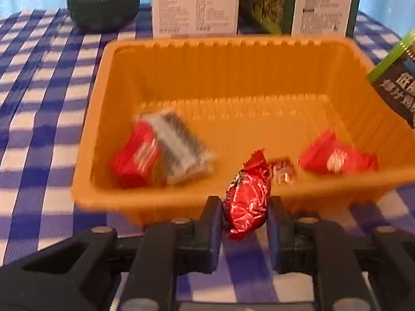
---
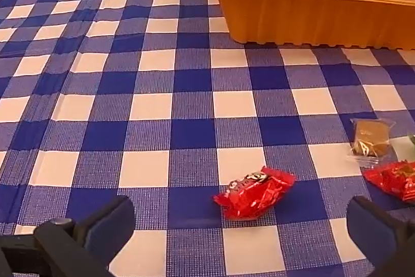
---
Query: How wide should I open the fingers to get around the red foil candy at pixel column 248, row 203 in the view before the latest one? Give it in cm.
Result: The red foil candy at pixel column 248, row 203 in the view before the latest one: about 1.9 cm.
